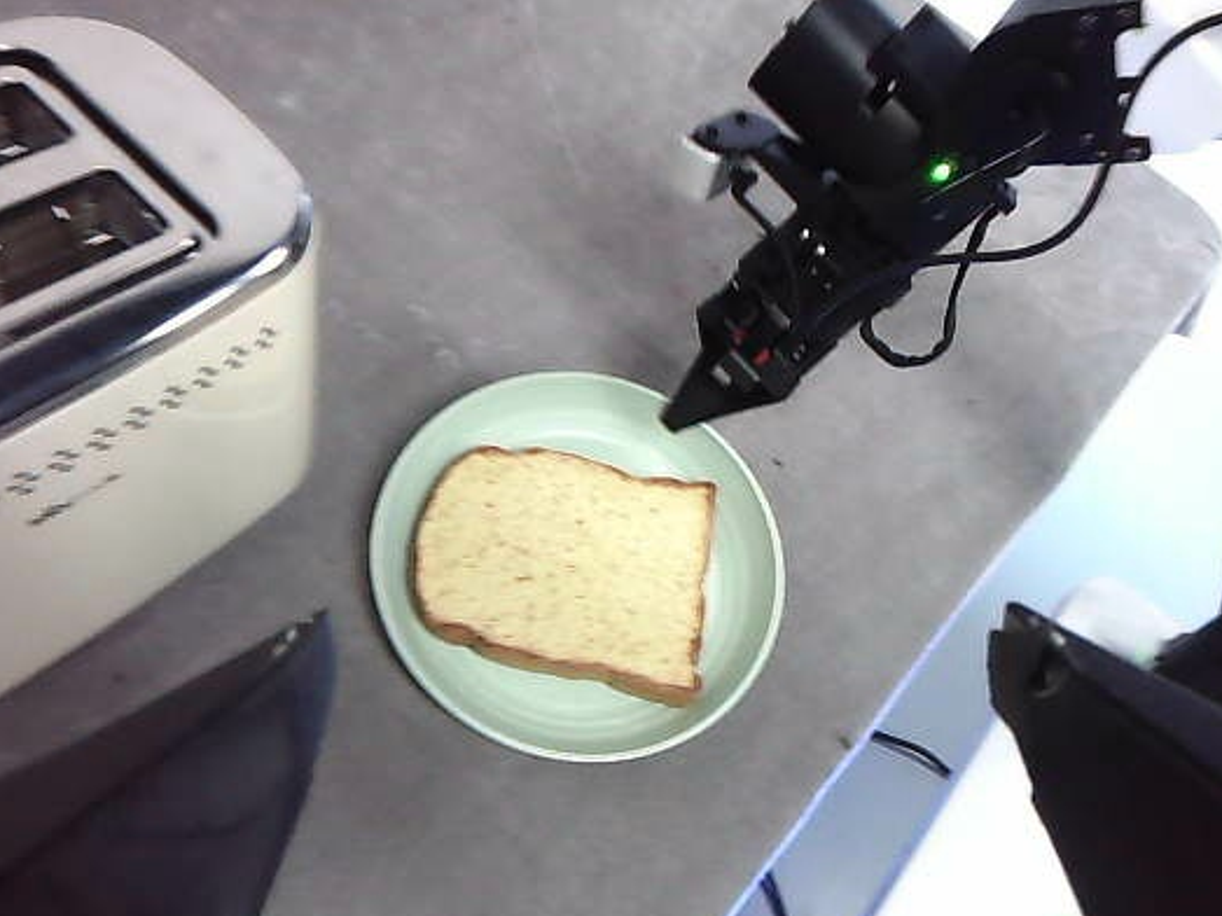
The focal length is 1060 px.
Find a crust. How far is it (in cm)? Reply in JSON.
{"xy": [564, 667], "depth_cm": 49.2}
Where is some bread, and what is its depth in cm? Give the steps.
Location: (559, 561)
Edges: (414, 535), (702, 596)
Size in the image = sqrt((702 - 414)^2 + (596 - 535)^2) = 294 px
Physical size: about 14.5 cm
Depth = focal length * physical size / size in the image = 1060 * 14.5 / 294 = 52.3 cm
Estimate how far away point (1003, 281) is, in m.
0.767
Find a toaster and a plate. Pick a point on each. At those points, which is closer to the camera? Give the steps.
Toaster: at (113, 288), depth: about 34.3 cm
Plate: at (589, 414), depth: about 59.3 cm
Comparison: 34.3 < 59.3
Closer: toaster
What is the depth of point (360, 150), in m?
0.664
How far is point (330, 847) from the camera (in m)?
0.442
